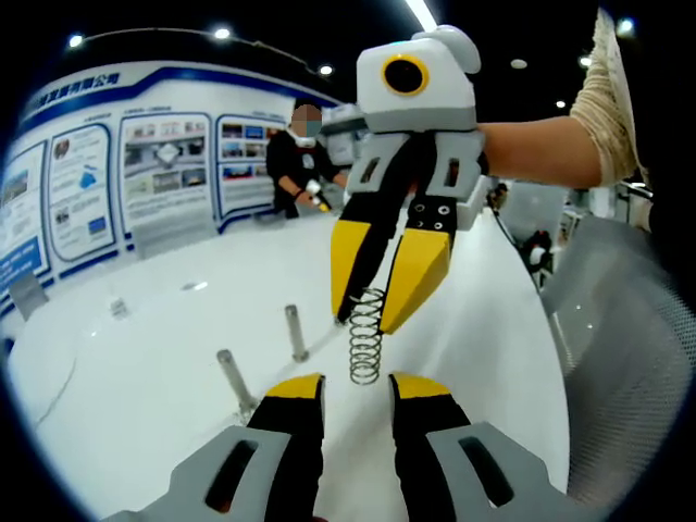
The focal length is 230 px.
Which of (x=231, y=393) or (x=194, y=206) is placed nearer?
(x=231, y=393)

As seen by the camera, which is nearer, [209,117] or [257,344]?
[257,344]

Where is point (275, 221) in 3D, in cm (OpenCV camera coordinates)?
(-35.1, -20.8, 100.5)

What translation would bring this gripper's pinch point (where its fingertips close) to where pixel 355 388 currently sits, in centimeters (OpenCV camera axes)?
(-0.1, 4.5, 6.1)

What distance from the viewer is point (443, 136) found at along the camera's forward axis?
0.402 ft

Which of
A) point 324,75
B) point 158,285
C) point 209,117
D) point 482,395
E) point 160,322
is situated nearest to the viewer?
point 482,395

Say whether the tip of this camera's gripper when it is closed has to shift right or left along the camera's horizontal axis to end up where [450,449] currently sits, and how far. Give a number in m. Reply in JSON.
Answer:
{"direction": "right", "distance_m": 0.023}

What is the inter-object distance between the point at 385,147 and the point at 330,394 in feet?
0.633

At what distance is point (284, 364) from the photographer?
20.5cm

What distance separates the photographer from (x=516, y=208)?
43.93 inches

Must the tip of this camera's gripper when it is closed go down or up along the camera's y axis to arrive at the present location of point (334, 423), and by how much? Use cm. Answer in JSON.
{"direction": "down", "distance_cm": 5.8}

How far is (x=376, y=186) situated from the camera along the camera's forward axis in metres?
0.123

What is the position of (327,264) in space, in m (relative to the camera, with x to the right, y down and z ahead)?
(-0.052, -0.004, 0.489)

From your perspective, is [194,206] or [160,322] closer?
[160,322]

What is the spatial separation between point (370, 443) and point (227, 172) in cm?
242.6

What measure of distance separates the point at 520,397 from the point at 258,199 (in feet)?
8.504

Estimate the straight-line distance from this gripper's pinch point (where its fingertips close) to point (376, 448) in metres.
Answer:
0.066

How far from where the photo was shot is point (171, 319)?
272 millimetres

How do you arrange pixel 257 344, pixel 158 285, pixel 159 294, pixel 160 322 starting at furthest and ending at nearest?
pixel 158 285 → pixel 159 294 → pixel 160 322 → pixel 257 344

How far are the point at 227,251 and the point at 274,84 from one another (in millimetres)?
2634

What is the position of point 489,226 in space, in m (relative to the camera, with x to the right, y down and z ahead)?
(0.638, -0.185, 0.922)

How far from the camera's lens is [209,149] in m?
1.678

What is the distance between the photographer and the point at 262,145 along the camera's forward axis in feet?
7.147

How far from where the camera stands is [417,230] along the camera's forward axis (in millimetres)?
98

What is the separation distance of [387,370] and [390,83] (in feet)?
0.736

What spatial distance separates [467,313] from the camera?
275 mm

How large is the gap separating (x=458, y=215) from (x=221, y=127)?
249.4cm
